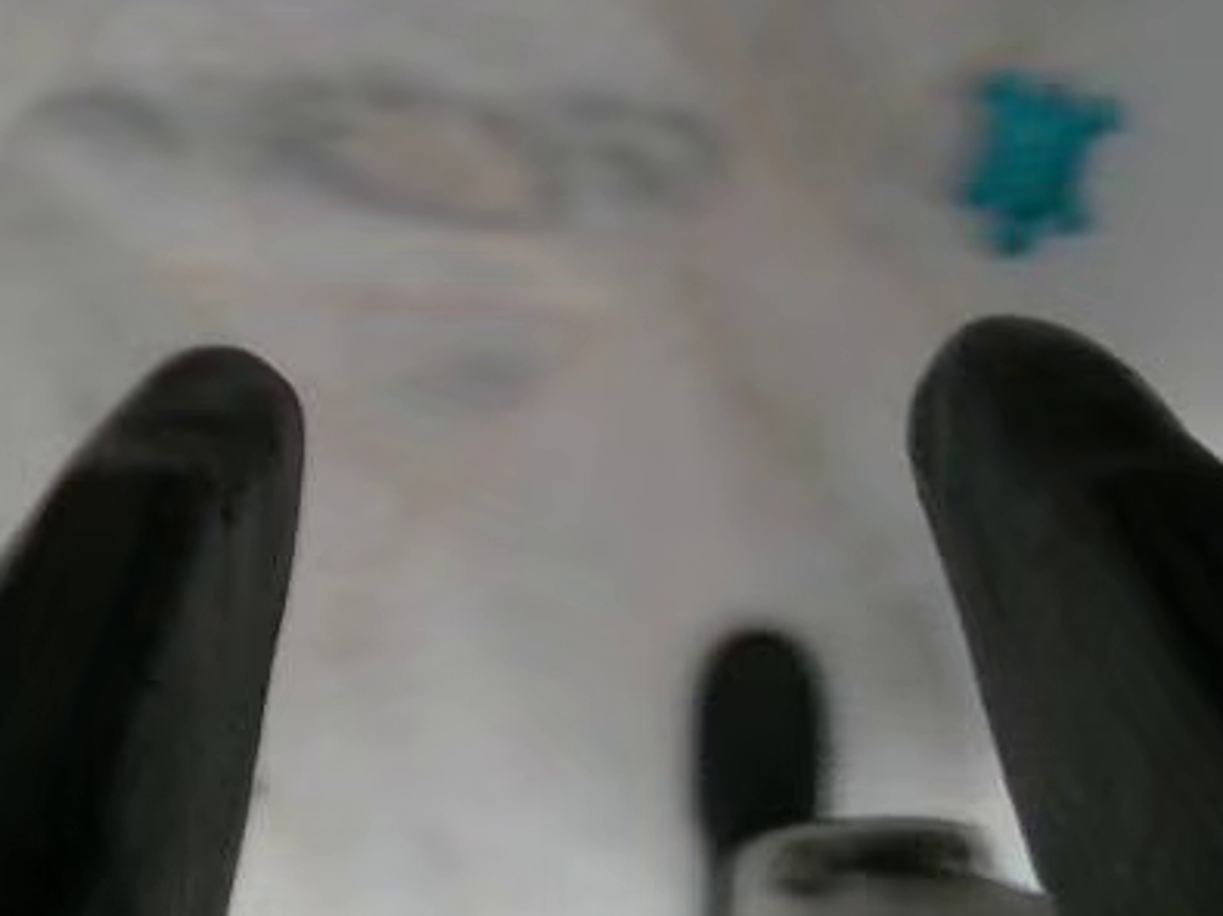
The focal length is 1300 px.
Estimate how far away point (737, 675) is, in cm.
63.6
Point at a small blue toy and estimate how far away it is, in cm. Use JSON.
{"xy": [1035, 159], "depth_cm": 64.8}
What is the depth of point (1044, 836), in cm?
8.2
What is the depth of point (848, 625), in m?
0.652
